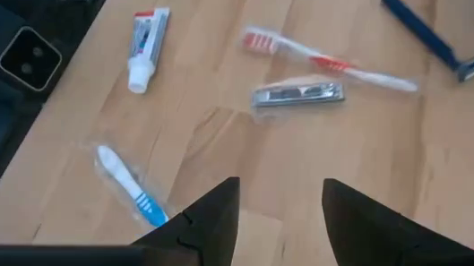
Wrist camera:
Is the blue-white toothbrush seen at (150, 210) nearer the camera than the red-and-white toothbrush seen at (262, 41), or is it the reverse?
blue-white toothbrush
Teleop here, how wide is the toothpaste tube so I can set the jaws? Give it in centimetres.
2.6
